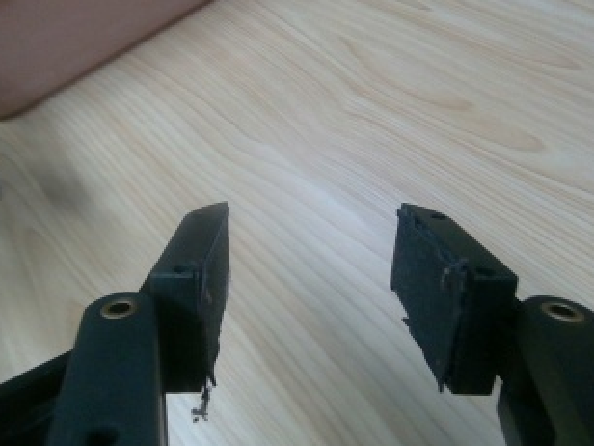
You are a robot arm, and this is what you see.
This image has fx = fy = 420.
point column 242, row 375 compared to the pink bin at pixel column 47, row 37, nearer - point column 242, row 375
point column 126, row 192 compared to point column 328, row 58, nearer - point column 126, row 192
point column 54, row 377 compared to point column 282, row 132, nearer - point column 54, row 377
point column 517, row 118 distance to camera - 8.9 in
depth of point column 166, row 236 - 8.3 in
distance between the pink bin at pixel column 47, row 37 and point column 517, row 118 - 11.2 in
